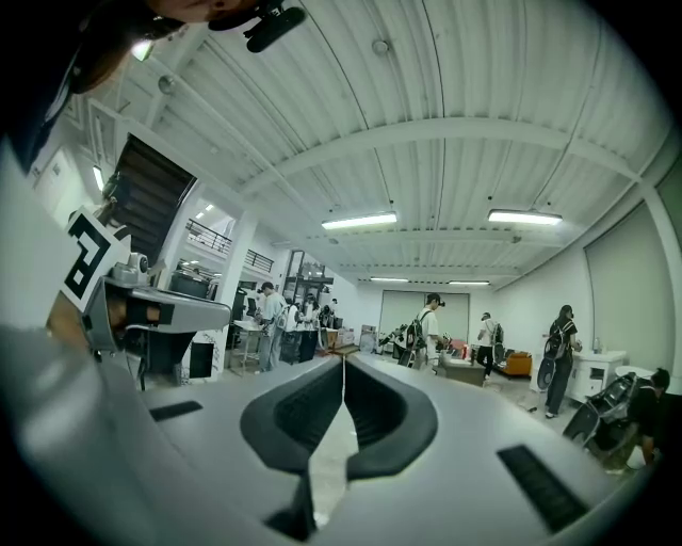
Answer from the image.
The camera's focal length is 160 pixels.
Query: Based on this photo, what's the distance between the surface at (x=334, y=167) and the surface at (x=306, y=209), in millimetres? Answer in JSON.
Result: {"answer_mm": 1052}
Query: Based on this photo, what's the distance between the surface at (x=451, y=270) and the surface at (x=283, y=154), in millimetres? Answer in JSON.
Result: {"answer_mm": 4779}
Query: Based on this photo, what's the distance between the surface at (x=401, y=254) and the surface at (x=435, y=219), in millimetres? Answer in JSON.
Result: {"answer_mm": 1609}
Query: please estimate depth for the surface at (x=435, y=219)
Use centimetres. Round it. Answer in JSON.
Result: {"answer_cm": 242}
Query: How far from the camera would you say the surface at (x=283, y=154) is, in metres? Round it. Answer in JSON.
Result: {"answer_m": 1.65}
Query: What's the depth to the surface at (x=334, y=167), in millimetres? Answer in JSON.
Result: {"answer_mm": 1835}
